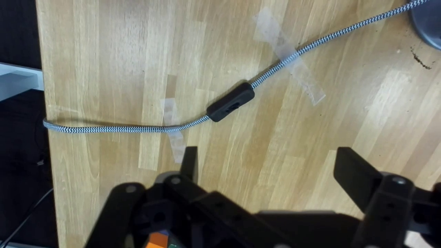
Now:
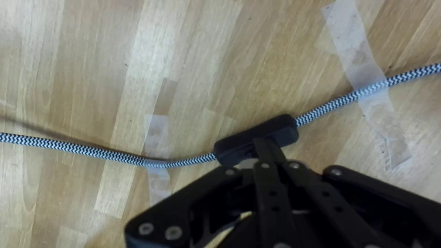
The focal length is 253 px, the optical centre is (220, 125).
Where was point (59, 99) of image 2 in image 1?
[104, 100]
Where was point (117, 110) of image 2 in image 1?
[142, 100]
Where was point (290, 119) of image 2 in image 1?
[248, 85]
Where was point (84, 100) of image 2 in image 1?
[121, 98]
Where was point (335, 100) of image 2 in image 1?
[271, 69]
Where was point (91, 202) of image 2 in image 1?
[135, 163]
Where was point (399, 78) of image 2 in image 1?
[303, 49]
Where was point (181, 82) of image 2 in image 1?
[178, 75]
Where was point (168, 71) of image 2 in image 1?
[170, 70]
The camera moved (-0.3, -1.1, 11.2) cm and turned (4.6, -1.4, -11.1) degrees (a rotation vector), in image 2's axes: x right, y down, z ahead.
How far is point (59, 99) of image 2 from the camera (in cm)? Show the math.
Match in image 1: (104, 100)
Lens distortion: small
Without the rotation = (104, 100) rotated by (-4.6, 1.4, 11.1) degrees = (117, 100)
Shift in x = 117 − 59 = 58 px
Pixels from centre = 117 − 220 = -103 px
Depth = (focal length × move right − pixels from centre × move ahead) ÷ shift = (253 × (-0.3) − (-103) × 11.2) ÷ 58 = (-75.9 − (-1153.6)) ÷ 58 = 1077.7 ÷ 58 = 18.6 cm
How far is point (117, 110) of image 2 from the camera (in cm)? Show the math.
Match in image 1: (142, 100)
Lens distortion: small
Without the rotation = (142, 100) rotated by (-4.6, 1.4, 11.1) degrees = (153, 107)
Shift in x = 153 − 117 = 36 px
Pixels from centre = 153 − 220 = -67 px
Depth = (focal length × move right − pixels from centre × move ahead) ÷ shift = (253 × (-0.3) − (-67) × 11.2) ÷ 36 = (-75.9 − (-750.4)) ÷ 36 = 674.5 ÷ 36 = 18.7 cm
